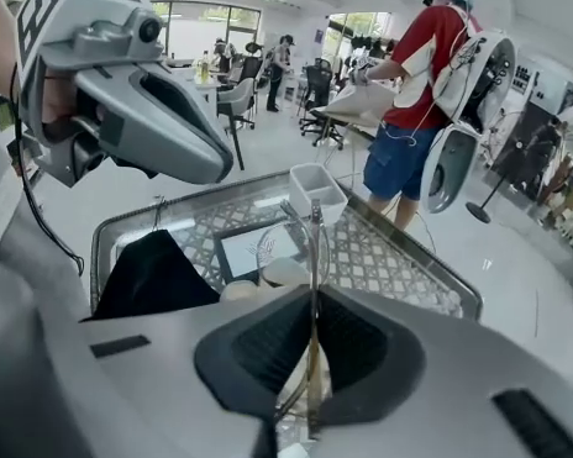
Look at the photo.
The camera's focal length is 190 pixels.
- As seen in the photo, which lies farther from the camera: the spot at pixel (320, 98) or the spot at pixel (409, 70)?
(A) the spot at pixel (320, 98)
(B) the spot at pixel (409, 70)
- (A) the spot at pixel (320, 98)
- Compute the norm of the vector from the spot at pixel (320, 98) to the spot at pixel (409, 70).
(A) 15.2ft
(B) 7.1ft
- (B) 7.1ft
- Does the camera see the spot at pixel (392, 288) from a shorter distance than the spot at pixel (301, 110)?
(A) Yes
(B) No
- (A) Yes
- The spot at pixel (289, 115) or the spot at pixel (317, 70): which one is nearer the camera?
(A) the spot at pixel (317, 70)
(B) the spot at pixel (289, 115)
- (A) the spot at pixel (317, 70)
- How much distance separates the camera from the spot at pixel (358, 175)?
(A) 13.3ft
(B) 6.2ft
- (B) 6.2ft
